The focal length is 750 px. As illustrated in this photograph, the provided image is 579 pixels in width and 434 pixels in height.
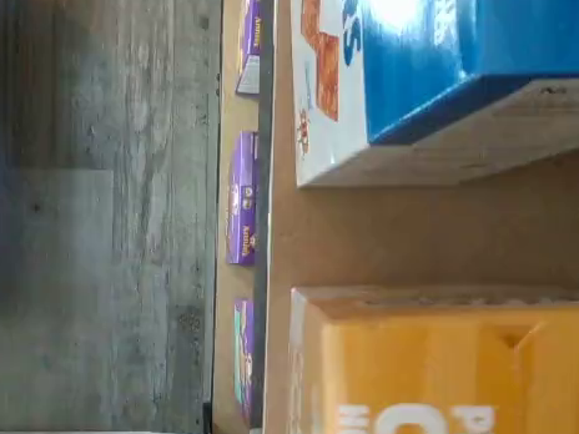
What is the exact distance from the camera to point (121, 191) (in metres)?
1.027

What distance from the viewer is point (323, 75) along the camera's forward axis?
10.05 inches

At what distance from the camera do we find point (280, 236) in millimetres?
329

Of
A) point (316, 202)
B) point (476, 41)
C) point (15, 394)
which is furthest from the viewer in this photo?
point (15, 394)

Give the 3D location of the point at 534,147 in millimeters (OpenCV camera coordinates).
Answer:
(72, -20, 216)

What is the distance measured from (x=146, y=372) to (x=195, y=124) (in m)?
0.341

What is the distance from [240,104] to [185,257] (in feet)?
0.729

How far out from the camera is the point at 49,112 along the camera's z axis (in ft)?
3.349

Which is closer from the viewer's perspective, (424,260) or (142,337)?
(424,260)

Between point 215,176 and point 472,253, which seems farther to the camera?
point 215,176

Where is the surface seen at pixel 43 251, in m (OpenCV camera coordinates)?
(-0.321, 0.045, 1.009)

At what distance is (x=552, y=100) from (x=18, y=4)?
3.304 ft

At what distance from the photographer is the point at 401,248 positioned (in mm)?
335

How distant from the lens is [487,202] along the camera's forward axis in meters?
0.341

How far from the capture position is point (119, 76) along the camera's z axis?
103.7 cm

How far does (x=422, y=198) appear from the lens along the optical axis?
13.27 inches

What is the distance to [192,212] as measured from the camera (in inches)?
40.91

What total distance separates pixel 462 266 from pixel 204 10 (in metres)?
0.809

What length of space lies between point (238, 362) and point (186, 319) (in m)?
0.157

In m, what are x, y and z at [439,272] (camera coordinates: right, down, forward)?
(0.068, 0.025, 0.337)

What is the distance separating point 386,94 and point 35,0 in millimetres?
958

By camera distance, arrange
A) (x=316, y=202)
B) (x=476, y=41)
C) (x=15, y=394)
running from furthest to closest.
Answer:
(x=15, y=394), (x=316, y=202), (x=476, y=41)

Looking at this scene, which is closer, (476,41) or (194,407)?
(476,41)
